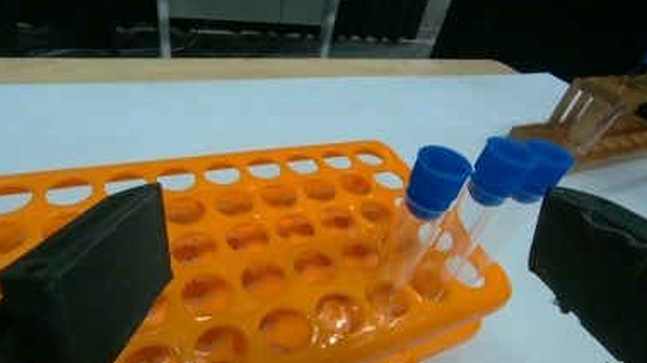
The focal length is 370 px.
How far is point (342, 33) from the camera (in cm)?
239.1
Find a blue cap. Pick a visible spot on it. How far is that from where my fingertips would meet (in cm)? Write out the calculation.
Where the fingertips would meet: pixel (345, 209), depth ≈ 11.4 cm
Blue cap: pixel (442, 169), depth ≈ 11.0 cm
Forward = object depth − fingertip depth = 11.0 − 11.4 = -0.4 cm
Right of the fingertips ≈ 2.8 cm
Down from the fingertips ≈ -1.2 cm
Total distance = √(forward² + right² + down²) = √((-0.4)² + 2.8² + (-1.2)²) = 3.1 cm
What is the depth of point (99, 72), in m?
0.378
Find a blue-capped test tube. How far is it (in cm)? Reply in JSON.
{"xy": [506, 162], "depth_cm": 11.3}
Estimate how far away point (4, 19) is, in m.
1.431
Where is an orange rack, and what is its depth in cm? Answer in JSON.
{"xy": [262, 321], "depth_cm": 13.5}
